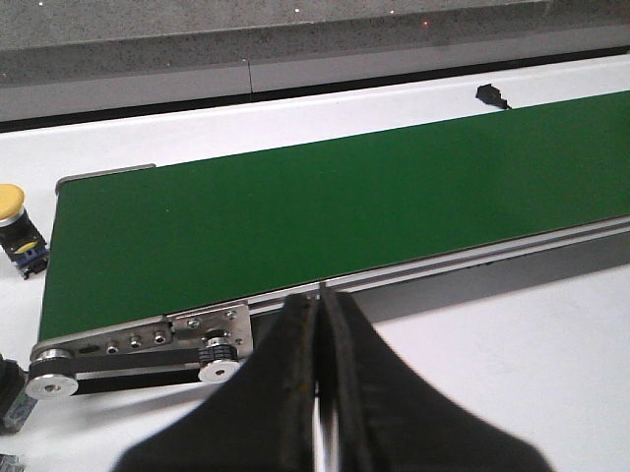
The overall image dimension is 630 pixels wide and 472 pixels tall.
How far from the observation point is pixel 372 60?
0.595 m

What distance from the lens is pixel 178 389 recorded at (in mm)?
344

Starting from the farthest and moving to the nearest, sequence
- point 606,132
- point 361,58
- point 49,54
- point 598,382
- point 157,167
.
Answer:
point 361,58 → point 49,54 → point 606,132 → point 157,167 → point 598,382

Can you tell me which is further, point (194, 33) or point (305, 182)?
point (194, 33)

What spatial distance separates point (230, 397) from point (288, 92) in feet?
1.840

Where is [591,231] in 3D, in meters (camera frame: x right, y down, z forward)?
(0.209, 0.013, 0.369)

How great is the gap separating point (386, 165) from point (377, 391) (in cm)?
34.6

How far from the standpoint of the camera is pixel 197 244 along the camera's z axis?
1.144 feet

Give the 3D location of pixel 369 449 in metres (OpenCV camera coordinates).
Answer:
(0.007, 0.030, 0.062)

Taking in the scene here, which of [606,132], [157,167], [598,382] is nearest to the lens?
[598,382]

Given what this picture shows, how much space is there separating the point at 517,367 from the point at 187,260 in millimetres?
251

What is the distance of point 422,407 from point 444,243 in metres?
0.289

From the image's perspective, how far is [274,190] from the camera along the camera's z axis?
1.273 ft

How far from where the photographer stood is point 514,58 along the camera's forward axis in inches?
25.59

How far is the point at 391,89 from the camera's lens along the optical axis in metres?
0.616

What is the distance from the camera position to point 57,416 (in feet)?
1.081

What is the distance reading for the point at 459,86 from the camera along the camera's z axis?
0.623m

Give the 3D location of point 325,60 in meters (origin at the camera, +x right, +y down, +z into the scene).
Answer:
(0.011, -0.184, 0.579)

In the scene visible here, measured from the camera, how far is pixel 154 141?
53.8 cm

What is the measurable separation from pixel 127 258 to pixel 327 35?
0.349 metres

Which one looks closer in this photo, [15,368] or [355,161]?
[15,368]

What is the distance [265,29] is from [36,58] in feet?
0.773

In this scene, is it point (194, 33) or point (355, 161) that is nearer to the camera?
point (355, 161)
